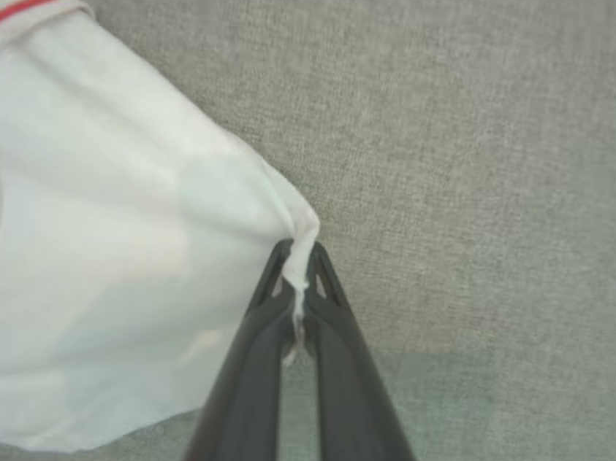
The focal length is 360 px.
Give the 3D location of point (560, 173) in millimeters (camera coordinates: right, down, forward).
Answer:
(93, -21, 136)

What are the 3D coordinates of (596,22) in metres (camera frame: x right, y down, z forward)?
(0.109, -0.079, 0.134)

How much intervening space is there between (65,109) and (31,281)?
53 millimetres

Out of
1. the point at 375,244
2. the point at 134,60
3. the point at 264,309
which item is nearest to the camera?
the point at 264,309

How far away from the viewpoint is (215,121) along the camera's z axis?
114 mm

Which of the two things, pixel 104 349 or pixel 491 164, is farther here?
pixel 491 164

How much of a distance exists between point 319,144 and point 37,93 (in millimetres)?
85

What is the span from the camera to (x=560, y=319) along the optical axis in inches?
5.60

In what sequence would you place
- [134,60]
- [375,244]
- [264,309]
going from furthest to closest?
[375,244], [134,60], [264,309]

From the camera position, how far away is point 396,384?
0.133m

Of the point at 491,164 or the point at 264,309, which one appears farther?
the point at 491,164

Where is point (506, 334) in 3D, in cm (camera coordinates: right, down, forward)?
(7.4, 3.9, 13.9)

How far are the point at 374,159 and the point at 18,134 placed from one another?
0.109m

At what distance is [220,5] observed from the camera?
112 mm

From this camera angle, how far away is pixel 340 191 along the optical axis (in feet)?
0.400

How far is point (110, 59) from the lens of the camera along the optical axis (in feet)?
0.323

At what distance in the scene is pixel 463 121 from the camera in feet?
0.418

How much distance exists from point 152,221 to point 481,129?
0.116 metres

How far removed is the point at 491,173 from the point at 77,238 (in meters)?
0.140

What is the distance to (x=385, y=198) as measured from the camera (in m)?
0.125

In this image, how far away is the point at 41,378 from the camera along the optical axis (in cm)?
10.6

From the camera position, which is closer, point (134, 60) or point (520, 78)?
point (134, 60)

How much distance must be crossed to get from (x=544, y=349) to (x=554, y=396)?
2.1cm
